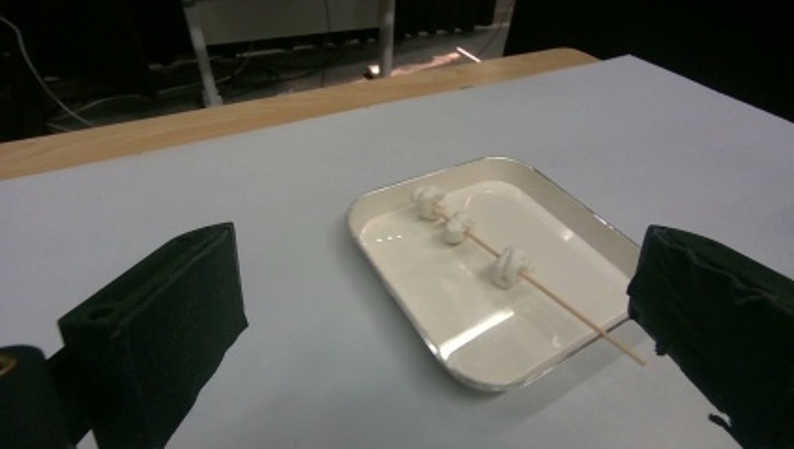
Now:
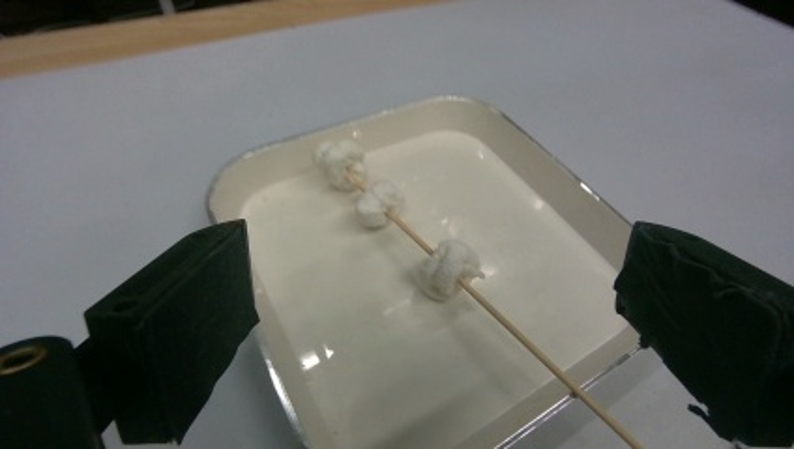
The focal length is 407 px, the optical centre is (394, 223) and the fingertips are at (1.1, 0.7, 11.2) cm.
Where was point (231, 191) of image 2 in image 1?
[357, 219]
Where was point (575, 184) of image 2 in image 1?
[591, 215]
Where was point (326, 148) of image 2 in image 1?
[422, 190]
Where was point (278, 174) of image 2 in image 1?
[382, 209]
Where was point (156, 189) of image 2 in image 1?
[298, 220]
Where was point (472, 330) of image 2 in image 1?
[530, 306]
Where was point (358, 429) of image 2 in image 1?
[466, 362]
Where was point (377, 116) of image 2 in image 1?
[447, 170]
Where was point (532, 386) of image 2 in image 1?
[574, 338]
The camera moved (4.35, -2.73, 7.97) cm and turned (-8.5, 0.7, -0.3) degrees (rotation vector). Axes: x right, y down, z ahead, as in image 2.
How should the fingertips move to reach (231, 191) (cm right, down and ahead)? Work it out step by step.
Match in image 1: (357, 219)
Lens distortion: small
Without the rotation = (357, 219) rotated by (8.5, -0.7, 0.3) degrees = (352, 158)
Parallax in x = 352 - 231 = 121 px
Pixels from centre = 352 - 394 = -42 px
Depth = (focal length * move right - pixels from centre * move ahead) / parallax = (407 * 4.35 - (-42) * 7.97) / 121 = (1770.45 - (-334.74)) / 121 = 2105.19 / 121 = 17.4 cm
Right of the camera = (x - centre x) * depth / focal length = (231 - 394) * 17.4 / 407 = -7.0 cm
Down from the camera = (y - centre y) * depth / focal length = (191 - 223) * 17.4 / 407 = -1.4 cm
From the fingertips = (right, down, depth) - fingertips = (-7.0, -1.4, 17.4) - (1.1, 0.7, 11.2) = (-8.1, -2.1, 6.2) cm
Between the fingers? no
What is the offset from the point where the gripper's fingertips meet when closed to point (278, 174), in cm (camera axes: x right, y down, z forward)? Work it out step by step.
Match in image 1: (382, 209)
Lens distortion: small
Without the rotation = (382, 209) rotated by (8.5, -0.7, 0.3) degrees = (377, 148)
Parallax in x = 377 - 278 = 99 px
Pixels from centre = 377 - 394 = -17 px
Depth = (focal length * move right - pixels from centre * move ahead) / parallax = (407 * 4.35 - (-17) * 7.97) / 99 = (1770.45 - (-135.49)) / 99 = 1905.94 / 99 = 19.3 cm
Right of the camera = (x - centre x) * depth / focal length = (278 - 394) * 19.3 / 407 = -5.5 cm
Down from the camera = (y - centre y) * depth / focal length = (174 - 223) * 19.3 / 407 = -2.3 cm
From the fingertips = (right, down, depth) - fingertips = (-5.5, -2.3, 19.3) - (1.1, 0.7, 11.2) = (-6.6, -3.0, 8.1) cm
Between the fingers? no
